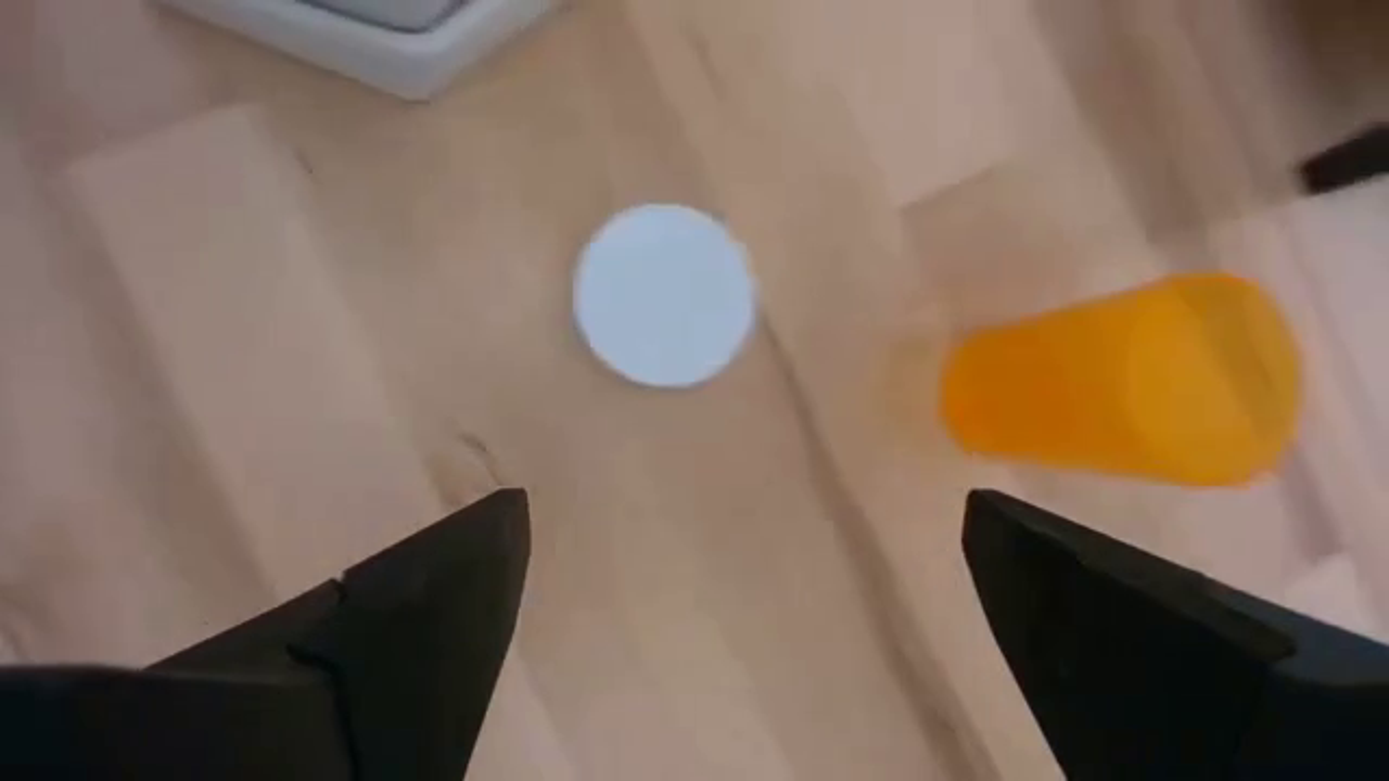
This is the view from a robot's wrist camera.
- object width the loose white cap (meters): 0.05
